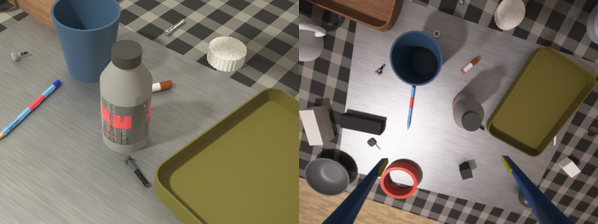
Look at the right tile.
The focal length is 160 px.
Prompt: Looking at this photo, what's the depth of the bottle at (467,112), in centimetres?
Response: around 24.5 cm

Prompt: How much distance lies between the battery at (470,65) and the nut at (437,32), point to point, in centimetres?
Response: around 9.6 cm

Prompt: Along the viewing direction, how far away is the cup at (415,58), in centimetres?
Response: around 33.6 cm

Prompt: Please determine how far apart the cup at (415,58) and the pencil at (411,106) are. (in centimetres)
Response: around 10.7 cm

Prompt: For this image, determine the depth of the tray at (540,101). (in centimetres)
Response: around 36.0 cm

